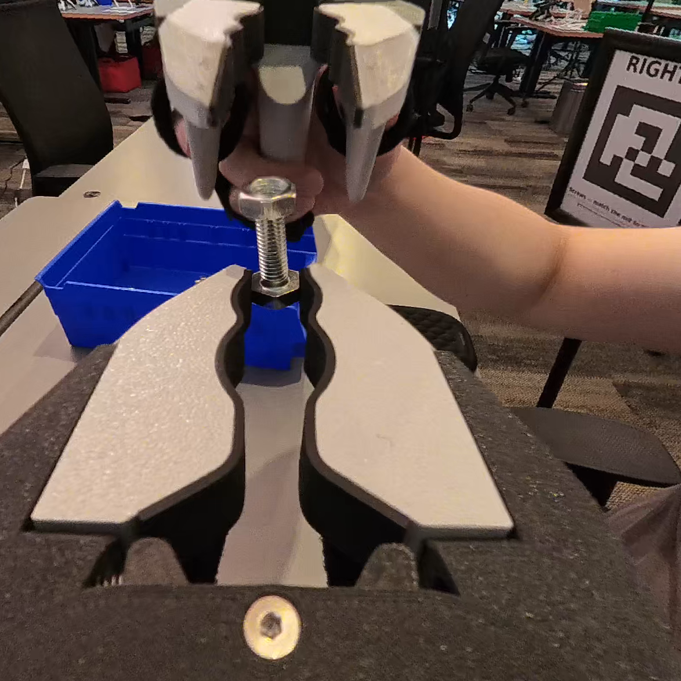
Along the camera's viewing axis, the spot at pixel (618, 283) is 0.393 meters out.
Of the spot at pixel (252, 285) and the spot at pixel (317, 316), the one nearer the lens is the spot at pixel (317, 316).
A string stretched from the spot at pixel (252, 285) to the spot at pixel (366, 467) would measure 0.069 meters.
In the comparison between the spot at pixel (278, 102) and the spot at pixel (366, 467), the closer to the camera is the spot at pixel (366, 467).
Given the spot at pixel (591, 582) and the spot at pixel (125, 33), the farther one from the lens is the spot at pixel (125, 33).
